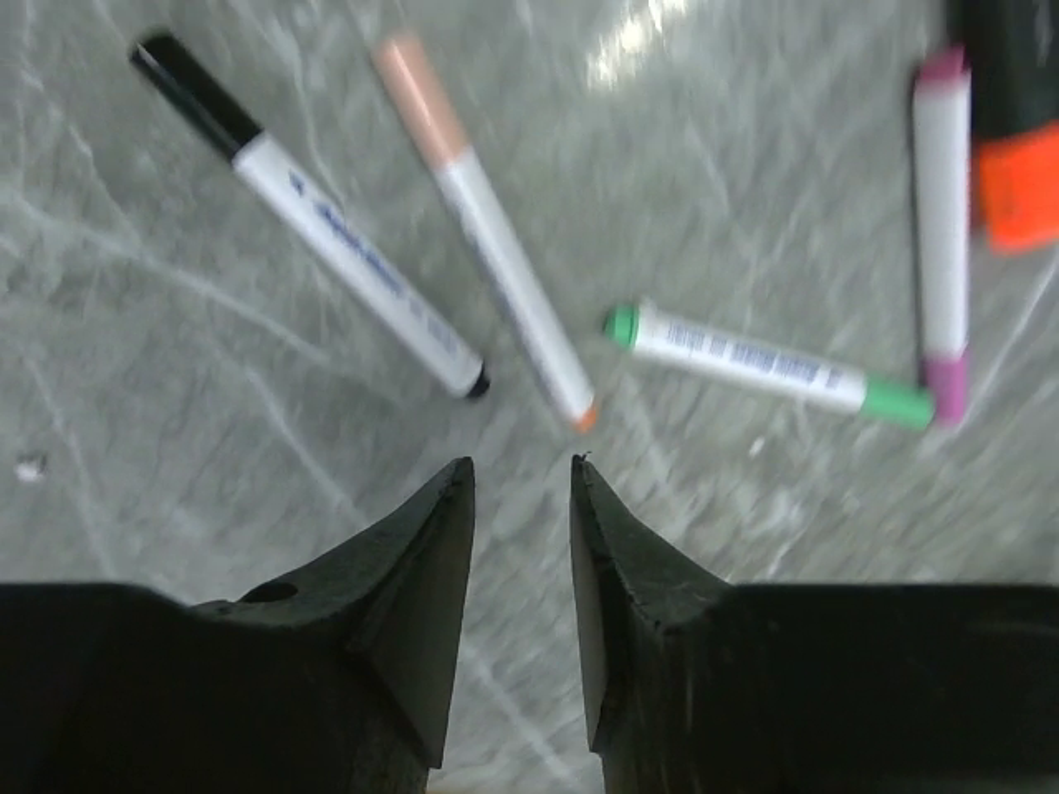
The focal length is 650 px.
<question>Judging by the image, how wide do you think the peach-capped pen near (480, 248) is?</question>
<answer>1.3 centimetres</answer>
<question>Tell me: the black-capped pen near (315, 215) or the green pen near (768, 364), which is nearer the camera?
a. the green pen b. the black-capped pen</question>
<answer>b. the black-capped pen</answer>
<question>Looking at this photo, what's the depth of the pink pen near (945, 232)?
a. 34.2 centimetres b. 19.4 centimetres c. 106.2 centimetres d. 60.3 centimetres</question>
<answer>b. 19.4 centimetres</answer>
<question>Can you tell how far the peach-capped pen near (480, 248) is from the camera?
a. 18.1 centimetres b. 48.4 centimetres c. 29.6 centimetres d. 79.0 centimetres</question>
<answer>a. 18.1 centimetres</answer>
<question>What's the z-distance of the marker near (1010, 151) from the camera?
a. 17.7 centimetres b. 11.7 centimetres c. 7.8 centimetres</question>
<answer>a. 17.7 centimetres</answer>
